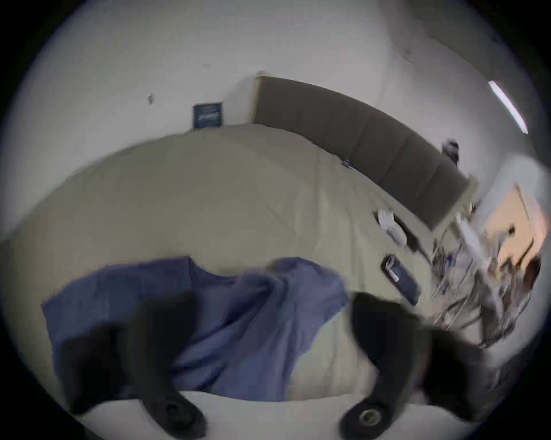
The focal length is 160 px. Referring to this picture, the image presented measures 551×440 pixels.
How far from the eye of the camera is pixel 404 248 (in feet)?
1.270

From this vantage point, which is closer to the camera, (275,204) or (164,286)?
(164,286)

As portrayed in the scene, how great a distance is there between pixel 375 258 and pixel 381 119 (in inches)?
21.00

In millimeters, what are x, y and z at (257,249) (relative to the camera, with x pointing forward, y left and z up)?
(277, 32, -49)

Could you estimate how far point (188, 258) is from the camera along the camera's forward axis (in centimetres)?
22.6

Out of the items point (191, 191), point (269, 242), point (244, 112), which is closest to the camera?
point (269, 242)

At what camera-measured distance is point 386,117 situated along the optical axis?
0.448 m

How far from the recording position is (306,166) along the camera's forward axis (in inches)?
20.57

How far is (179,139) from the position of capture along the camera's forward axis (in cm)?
55.9

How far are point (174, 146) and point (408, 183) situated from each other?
0.919 metres

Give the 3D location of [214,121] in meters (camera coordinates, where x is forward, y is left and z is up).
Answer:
(0.761, 0.342, 0.557)

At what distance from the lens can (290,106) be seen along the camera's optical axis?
2.230 feet

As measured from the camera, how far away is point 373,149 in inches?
21.16

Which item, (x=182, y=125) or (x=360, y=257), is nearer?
(x=360, y=257)

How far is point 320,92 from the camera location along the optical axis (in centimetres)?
56.0

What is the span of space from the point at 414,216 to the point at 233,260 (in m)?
0.674

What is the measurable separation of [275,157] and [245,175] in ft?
0.537

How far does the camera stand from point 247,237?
288 mm

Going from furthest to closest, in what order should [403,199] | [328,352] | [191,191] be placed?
[403,199]
[191,191]
[328,352]

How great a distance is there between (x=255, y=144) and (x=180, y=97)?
0.468 metres

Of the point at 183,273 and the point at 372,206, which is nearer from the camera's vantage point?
the point at 183,273

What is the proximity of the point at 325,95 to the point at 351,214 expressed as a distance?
551 mm

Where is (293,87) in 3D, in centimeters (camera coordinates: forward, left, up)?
(62.3, -8.5, 65.7)
